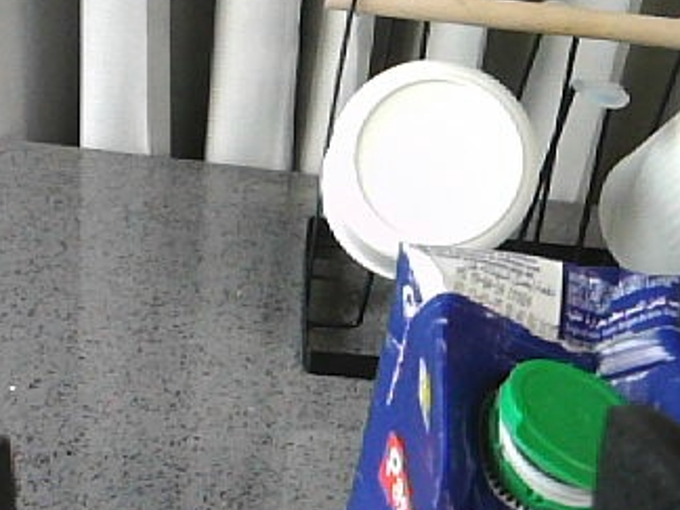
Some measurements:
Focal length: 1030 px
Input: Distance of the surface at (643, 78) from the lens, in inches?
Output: Estimated at 24.7 inches.
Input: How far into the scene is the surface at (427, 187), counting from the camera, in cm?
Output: I'd estimate 41.4 centimeters.
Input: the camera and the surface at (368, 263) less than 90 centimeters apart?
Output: Yes.
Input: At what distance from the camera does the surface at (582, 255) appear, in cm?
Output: The surface at (582, 255) sits about 59.9 centimeters away.
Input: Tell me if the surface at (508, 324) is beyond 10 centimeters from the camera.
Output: Yes.
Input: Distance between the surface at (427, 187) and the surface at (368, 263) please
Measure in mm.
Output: My estimate is 55 millimeters.
